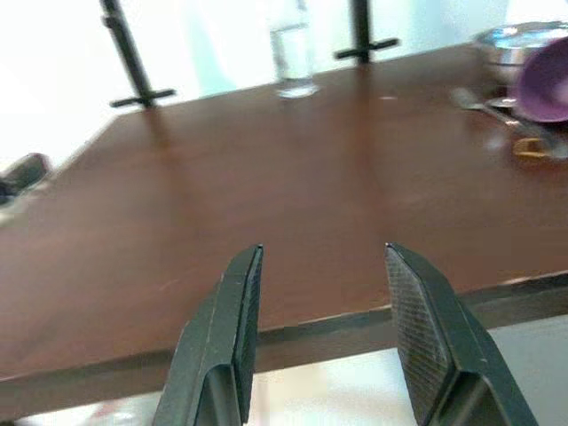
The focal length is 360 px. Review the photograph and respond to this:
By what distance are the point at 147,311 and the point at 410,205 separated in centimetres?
23.0

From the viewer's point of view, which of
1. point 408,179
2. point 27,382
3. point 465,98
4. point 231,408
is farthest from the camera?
point 465,98

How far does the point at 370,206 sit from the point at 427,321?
0.830 feet

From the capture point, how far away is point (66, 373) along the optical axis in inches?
9.54

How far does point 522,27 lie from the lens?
0.52 metres

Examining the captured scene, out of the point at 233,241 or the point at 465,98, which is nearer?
the point at 233,241

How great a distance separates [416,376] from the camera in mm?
81

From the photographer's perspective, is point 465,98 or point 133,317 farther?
point 465,98

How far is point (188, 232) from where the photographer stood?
348mm

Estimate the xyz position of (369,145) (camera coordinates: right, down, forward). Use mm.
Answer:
(100, -72, 427)

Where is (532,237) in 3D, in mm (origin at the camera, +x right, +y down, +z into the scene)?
(177, 22, 258)

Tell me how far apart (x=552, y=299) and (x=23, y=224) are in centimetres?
52.5

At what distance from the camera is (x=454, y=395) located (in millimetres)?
69

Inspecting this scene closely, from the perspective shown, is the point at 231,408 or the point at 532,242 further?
the point at 532,242

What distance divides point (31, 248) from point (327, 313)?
0.33 metres

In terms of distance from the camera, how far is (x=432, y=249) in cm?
26.3

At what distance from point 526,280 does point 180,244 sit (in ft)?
0.89

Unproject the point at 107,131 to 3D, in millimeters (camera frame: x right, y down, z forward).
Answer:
(-368, -157, 755)

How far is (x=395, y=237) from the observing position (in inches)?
11.09

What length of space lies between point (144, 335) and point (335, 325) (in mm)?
132

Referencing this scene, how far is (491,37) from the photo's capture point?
50.9 cm

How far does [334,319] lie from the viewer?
0.23 meters

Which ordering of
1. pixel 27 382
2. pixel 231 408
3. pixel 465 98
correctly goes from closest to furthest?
1. pixel 231 408
2. pixel 27 382
3. pixel 465 98
